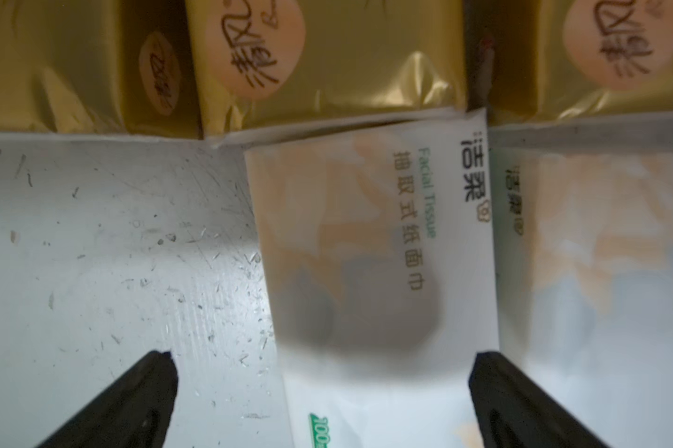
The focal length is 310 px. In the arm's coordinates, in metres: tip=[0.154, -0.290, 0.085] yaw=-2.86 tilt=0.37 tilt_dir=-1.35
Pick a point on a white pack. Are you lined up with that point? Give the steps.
White pack: at (367, 259)
Going straight down, the gripper lands at: (323, 325)
Offset right in the image ≈ 0.016 m
Offset up in the image ≈ 0.024 m
Image right, in the arm's axes = (cos(yaw), sin(yaw)) = (cos(-2.86), sin(-2.86)) = (-0.961, -0.278)
Image up, in the arm's axes = (-sin(yaw), cos(yaw)) = (0.278, -0.961)
Move = offset right × image right + offset up × image up = 0.016 × (-0.961, -0.278) + 0.024 × (0.278, -0.961) = (-0.009, -0.028) m
Target = tip + move = (0.154, -0.290) + (-0.009, -0.028) = (0.145, -0.318) m
Distance to move = √((-0.009)² + (-0.028)²) = 0.029 m
Lined up (within 0.02 m)? 0.029 ≥ 0.02, so no
